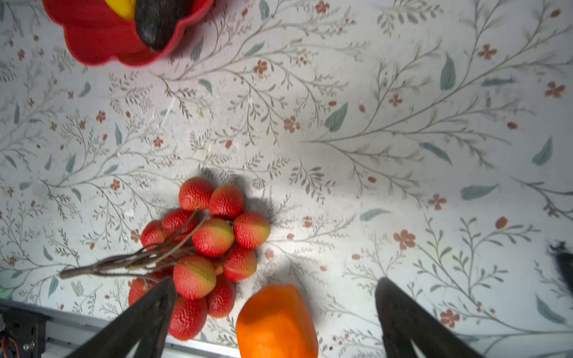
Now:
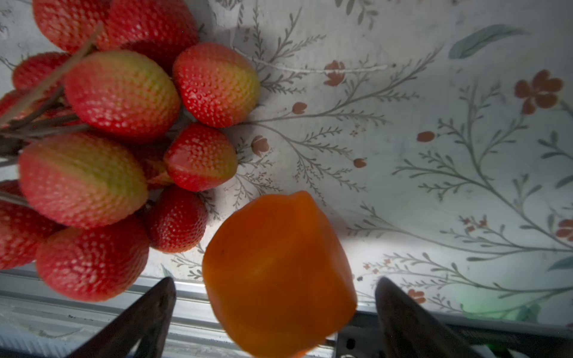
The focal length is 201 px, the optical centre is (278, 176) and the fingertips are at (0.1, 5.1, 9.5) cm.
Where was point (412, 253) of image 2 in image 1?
[361, 330]
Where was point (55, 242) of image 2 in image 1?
[175, 304]
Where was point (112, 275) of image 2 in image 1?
[194, 325]
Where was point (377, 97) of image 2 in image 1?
[329, 235]
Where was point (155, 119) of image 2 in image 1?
[225, 249]
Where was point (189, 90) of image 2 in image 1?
[239, 235]
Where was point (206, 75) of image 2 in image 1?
[247, 229]
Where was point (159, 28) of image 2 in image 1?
[230, 208]
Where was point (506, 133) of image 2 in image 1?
[396, 258]
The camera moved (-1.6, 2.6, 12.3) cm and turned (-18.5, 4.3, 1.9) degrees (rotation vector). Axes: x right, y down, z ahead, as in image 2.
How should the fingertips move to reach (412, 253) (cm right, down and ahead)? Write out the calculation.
In image 1: (361, 330)
Lens distortion: small
Without the rotation = (361, 330) rotated by (18.5, -4.3, -1.9) degrees = (336, 241)
Disparity in x = 336 − 412 = -76 px
Pixels from centre = 336 − 278 = 58 px
Depth = (focal length × move right − pixels from centre × move ahead) ÷ disparity = (201 × (-1.6) − 58 × 12.3) ÷ (-76) = (-321.6 − 713.4) ÷ (-76) = -1035 ÷ (-76) = 13.6 cm
Right of the camera ≈ 9.0 cm
Down from the camera ≈ 4.9 cm
Offset = (right, down, depth) − fingertips = (9.0, 4.9, 13.6) − (0.1, 5.1, 9.5) = (8.9, -0.2, 4.1) cm
Would the fingertips close on that exact spot? no
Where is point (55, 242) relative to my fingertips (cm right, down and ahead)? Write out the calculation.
In image 1: (175, 304)
Lens distortion: small
Without the rotation = (175, 304) rotated by (18.5, -4.3, -1.9) degrees = (174, 232)
Disparity in x = 174 − 55 = 119 px
Pixels from centre = 174 − 278 = -104 px
Depth = (focal length × move right − pixels from centre × move ahead) ÷ disparity = (201 × (-1.6) − (-104) × 12.3) ÷ 119 = (-321.6 − (-1279.2)) ÷ 119 = 957.6 ÷ 119 = 8.0 cm
Right of the camera ≈ -8.9 cm
Down from the camera ≈ 2.5 cm
Offset = (right, down, depth) − fingertips = (-8.9, 2.5, 8.0) − (0.1, 5.1, 9.5) = (-9.0, -2.6, -1.5) cm
Would the fingertips close on that exact spot? no
